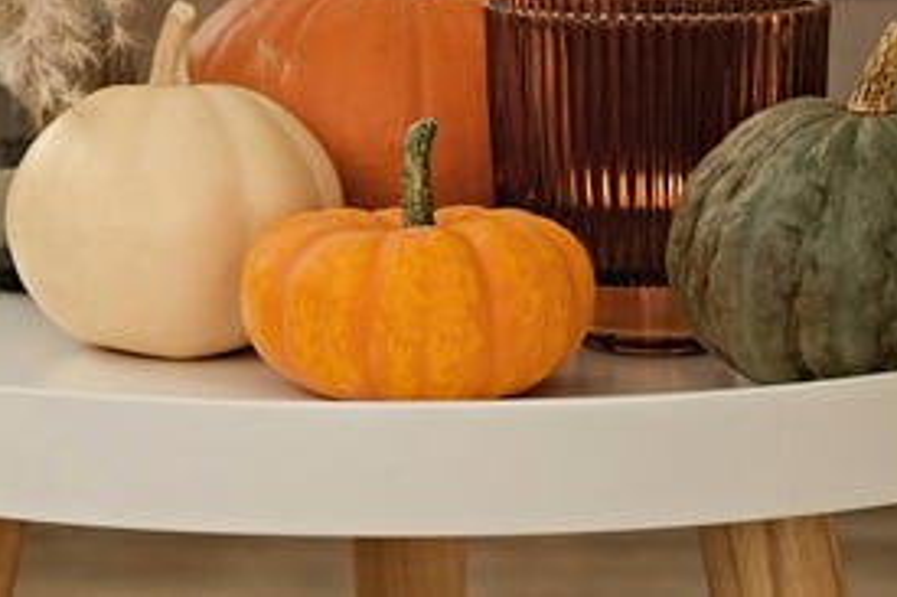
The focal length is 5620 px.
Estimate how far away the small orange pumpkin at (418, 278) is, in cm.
176.6
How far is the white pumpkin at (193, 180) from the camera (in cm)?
194.4
